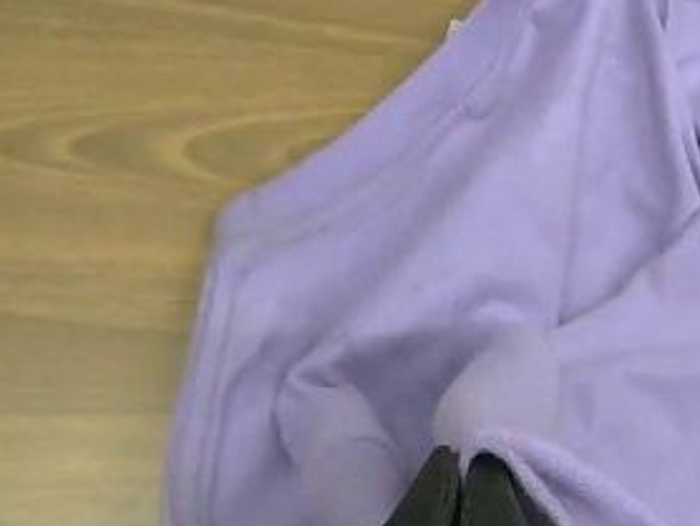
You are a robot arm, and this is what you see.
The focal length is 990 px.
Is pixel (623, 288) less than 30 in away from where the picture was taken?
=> Yes
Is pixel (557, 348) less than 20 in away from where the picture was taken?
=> Yes
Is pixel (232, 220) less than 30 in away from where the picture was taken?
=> Yes
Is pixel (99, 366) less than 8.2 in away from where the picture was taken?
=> No
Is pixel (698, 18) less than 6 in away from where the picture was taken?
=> No
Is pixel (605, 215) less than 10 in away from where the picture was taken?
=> No
